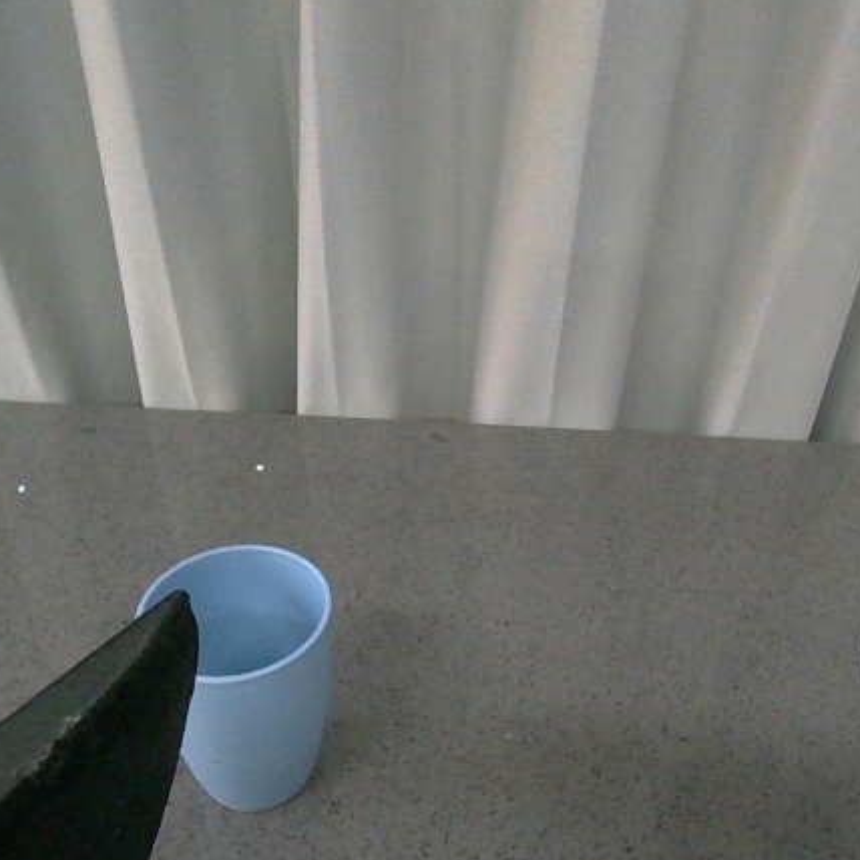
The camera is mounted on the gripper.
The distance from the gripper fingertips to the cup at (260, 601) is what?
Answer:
Roughly 29.7 cm.
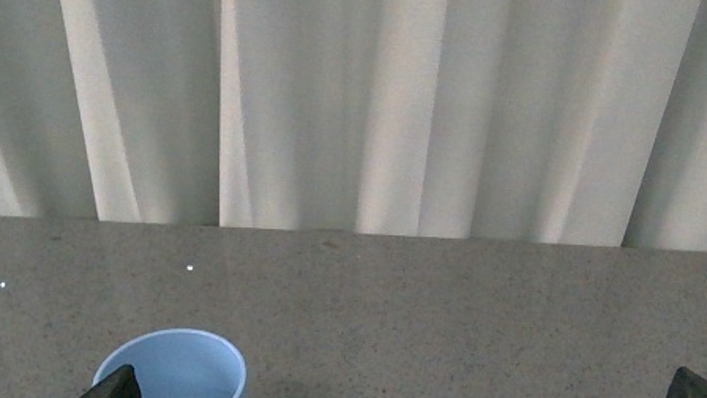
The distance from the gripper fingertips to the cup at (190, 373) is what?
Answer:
Roughly 29.7 cm.
